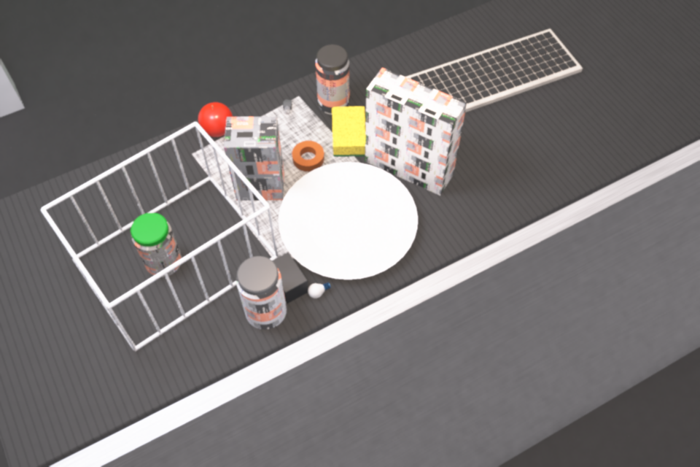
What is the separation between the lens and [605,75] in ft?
5.259

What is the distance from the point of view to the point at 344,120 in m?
1.493

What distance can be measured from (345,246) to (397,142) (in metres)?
0.213

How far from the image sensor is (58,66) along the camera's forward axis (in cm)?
244.8

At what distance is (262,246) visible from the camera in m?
1.384

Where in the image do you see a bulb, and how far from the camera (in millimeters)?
[318,290], 1310 millimeters

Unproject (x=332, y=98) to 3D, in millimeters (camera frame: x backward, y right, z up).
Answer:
(-1500, -36, 270)

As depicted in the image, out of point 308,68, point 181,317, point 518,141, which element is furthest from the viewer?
point 308,68

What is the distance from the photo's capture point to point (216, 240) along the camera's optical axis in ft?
3.920

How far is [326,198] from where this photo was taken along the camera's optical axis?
1.434 meters

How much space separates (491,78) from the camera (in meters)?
1.577

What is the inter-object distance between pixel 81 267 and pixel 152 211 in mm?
270

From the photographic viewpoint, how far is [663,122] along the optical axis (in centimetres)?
153.3

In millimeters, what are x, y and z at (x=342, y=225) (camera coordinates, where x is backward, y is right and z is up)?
(-1402, -14, 14)

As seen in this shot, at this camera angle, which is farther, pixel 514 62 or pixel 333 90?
pixel 514 62

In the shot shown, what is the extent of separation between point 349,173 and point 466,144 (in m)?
0.248

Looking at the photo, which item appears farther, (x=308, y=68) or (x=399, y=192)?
(x=308, y=68)

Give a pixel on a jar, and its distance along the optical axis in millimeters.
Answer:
(155, 243), 1256 millimeters

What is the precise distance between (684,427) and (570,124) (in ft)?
2.708
